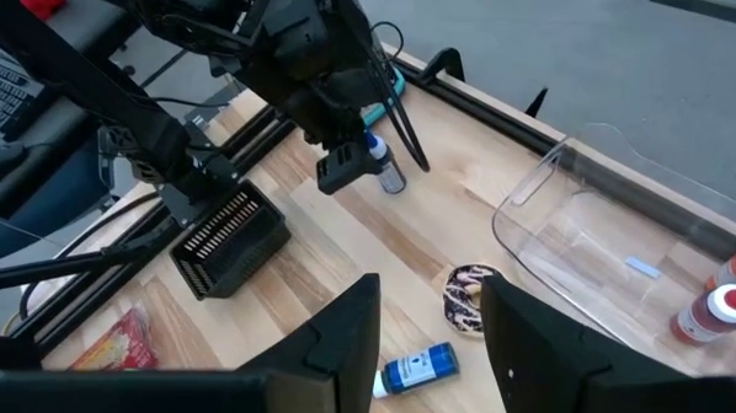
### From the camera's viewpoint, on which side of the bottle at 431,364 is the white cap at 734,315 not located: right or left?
Left.

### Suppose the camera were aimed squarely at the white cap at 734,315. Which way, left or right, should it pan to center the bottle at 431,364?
Left.

